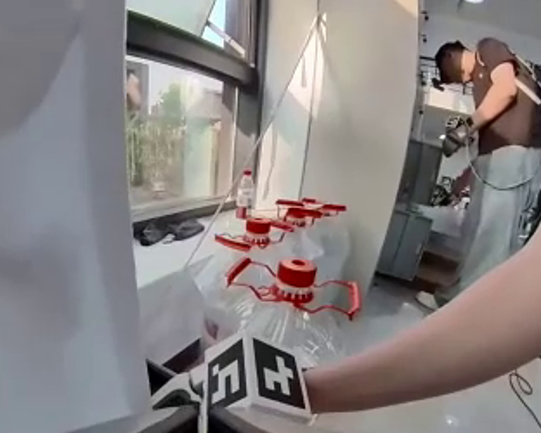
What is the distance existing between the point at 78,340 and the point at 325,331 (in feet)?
1.335

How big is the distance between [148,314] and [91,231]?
0.528m

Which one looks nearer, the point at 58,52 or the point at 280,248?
the point at 58,52

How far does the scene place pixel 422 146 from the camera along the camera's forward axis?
180.8 cm

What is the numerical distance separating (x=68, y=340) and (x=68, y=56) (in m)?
0.146

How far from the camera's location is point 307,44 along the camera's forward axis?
1.159m

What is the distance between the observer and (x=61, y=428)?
100mm

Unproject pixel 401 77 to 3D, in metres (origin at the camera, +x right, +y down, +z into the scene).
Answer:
(0.535, -0.566, 1.038)

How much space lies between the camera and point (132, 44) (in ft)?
2.273

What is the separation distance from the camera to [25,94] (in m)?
0.075

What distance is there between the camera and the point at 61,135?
93 millimetres

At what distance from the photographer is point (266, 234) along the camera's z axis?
27.02 inches

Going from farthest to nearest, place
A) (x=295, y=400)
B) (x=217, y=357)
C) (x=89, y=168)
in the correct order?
(x=217, y=357) > (x=295, y=400) > (x=89, y=168)

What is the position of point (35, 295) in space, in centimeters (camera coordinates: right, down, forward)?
(-11.3, 3.4, 9.1)

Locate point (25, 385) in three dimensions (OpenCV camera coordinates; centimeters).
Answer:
(-13.2, 8.9, 8.3)

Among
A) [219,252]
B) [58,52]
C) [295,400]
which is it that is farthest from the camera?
[219,252]

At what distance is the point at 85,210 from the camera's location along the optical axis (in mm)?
109

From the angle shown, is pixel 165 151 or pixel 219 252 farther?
pixel 165 151

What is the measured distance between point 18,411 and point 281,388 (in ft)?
0.608

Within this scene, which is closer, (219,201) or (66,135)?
(66,135)

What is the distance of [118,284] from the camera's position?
130 mm

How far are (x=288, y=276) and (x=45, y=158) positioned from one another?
14.99 inches

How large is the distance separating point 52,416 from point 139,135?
974 mm
